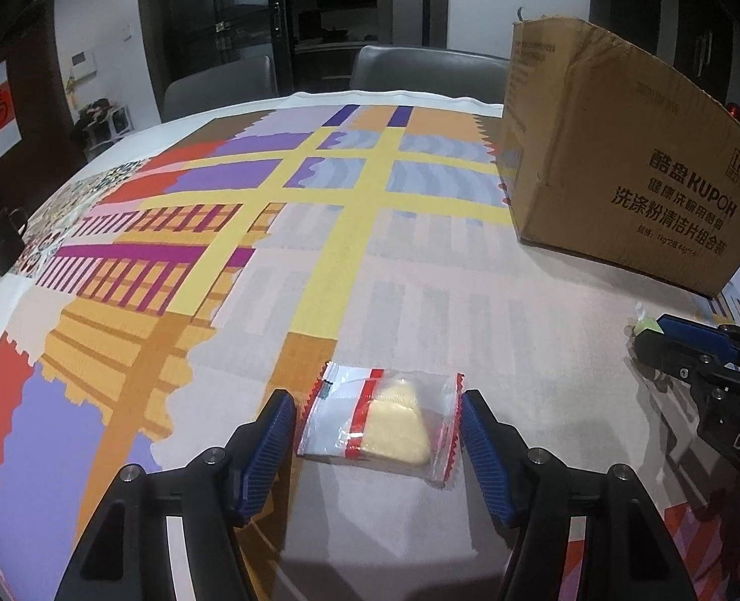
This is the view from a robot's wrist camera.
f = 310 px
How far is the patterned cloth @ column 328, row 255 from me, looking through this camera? 0.183 meters.
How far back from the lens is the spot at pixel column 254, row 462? 0.073 meters.
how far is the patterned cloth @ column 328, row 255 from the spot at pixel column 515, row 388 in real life 0.126 meters.
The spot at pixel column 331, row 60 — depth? 2.486 meters.
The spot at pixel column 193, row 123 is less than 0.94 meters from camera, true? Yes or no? Yes.
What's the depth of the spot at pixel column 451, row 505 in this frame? 0.093 meters.
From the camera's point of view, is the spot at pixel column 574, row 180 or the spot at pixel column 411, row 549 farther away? The spot at pixel column 574, row 180.
